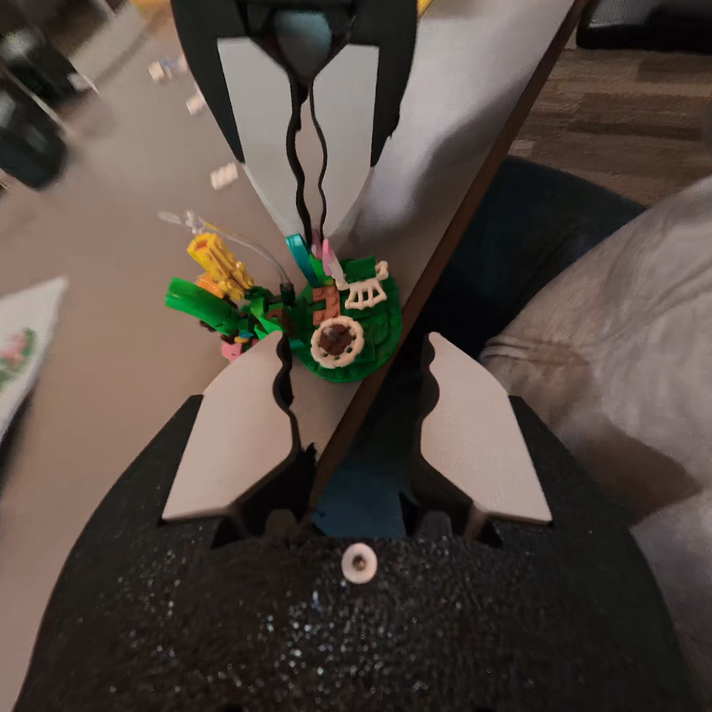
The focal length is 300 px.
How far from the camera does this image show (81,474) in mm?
192

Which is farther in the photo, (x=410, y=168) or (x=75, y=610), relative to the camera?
(x=410, y=168)

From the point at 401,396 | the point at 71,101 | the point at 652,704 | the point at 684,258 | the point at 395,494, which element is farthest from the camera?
the point at 71,101

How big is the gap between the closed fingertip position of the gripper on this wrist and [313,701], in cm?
11.9

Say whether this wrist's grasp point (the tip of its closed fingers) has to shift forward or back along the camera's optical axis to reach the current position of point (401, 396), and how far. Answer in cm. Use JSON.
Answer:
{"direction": "forward", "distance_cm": 13.4}

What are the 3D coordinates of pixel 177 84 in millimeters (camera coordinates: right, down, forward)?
(-218, -330, 364)

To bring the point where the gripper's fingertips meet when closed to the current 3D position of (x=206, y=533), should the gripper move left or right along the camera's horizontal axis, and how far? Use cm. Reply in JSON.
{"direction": "left", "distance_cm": 2.9}

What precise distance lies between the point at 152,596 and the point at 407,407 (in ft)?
0.778

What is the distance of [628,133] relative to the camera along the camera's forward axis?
3.229 feet

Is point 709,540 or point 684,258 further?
point 684,258

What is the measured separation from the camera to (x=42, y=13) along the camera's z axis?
312.0cm

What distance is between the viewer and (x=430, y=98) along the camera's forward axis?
227 millimetres

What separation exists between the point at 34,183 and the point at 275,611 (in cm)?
55.3

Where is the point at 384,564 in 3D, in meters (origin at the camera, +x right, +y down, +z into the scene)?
(0.005, 0.034, 0.049)

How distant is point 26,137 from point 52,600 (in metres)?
0.521

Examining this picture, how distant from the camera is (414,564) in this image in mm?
49

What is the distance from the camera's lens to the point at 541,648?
41 mm

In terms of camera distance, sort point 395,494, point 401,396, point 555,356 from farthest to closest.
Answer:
point 401,396, point 395,494, point 555,356

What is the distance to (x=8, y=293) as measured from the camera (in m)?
0.301

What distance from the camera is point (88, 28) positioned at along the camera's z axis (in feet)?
10.055

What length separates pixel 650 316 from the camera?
0.428 feet

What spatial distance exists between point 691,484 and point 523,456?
0.234 ft

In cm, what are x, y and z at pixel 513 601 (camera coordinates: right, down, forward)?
(2.4, 3.7, 4.5)

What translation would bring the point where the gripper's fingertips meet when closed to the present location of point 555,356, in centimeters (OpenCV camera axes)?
(11.0, 1.0, 2.2)

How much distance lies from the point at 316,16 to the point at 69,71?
58.2 centimetres

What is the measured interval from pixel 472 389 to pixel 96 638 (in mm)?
95
